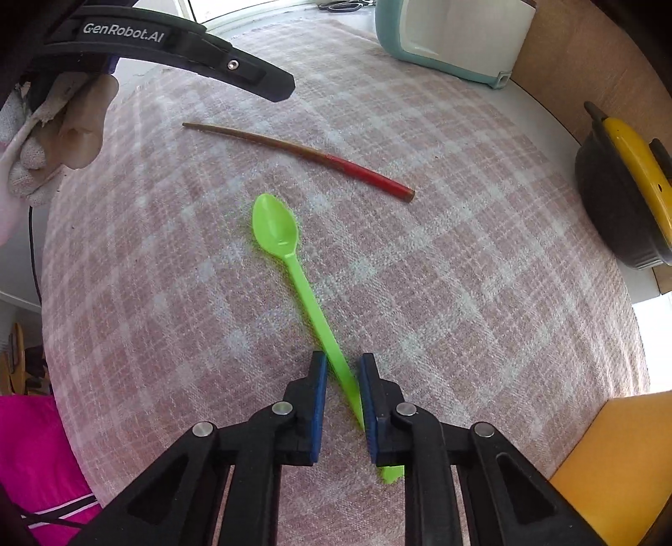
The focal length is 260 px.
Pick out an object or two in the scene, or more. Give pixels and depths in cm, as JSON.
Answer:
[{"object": "green plastic spoon", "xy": [294, 260], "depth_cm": 13.8}]

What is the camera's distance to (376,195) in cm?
15.0

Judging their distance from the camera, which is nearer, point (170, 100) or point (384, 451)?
point (384, 451)

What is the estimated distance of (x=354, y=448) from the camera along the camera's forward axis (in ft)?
0.377

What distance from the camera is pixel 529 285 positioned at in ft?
0.441

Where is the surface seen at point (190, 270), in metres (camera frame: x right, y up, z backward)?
(-0.091, 0.014, -0.140)

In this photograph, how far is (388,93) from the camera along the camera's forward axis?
0.180 metres

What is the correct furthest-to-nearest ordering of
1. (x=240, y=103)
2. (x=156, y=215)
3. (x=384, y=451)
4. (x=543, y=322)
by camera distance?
(x=240, y=103) → (x=156, y=215) → (x=543, y=322) → (x=384, y=451)

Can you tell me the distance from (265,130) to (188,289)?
0.133 meters

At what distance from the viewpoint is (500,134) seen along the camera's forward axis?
0.169 m

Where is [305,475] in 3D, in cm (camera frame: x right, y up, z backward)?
(-1.8, -9.7, -11.1)

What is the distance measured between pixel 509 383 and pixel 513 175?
0.514 ft

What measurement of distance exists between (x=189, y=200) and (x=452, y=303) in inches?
7.24

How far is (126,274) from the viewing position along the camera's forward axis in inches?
5.54

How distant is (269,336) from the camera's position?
5.12 inches

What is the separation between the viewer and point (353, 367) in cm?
12.6

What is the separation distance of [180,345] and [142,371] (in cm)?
3.9
